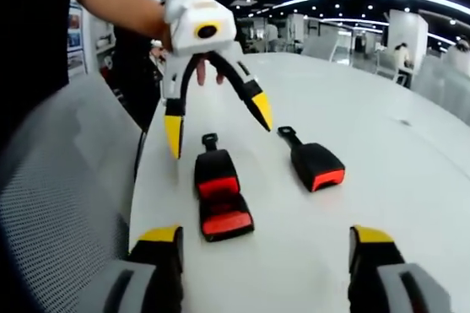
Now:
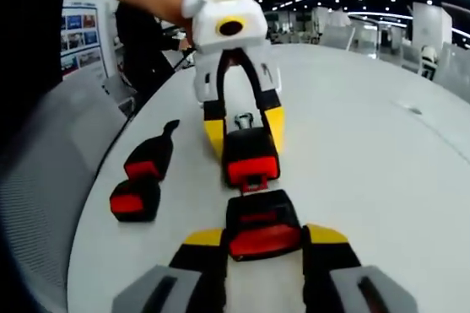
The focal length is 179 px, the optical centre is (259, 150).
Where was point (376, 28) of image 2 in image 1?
[350, 33]
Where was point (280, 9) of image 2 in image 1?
[256, 16]
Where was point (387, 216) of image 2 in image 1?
[404, 197]
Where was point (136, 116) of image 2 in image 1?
[150, 127]
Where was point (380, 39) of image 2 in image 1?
[354, 44]
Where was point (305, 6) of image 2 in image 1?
[282, 13]
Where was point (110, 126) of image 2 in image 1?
[127, 137]
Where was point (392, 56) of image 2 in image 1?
[365, 61]
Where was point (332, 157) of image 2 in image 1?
[360, 162]
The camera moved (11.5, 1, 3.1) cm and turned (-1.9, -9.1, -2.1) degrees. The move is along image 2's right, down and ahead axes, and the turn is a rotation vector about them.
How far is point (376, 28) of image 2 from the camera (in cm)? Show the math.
Match in image 1: (350, 33)
Lens distortion: too large to triangulate
Depth by eye ≈ 372.3 cm
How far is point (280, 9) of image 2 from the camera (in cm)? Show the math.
Match in image 1: (256, 16)
Lens distortion: too large to triangulate
Depth by eye ≈ 456.9 cm
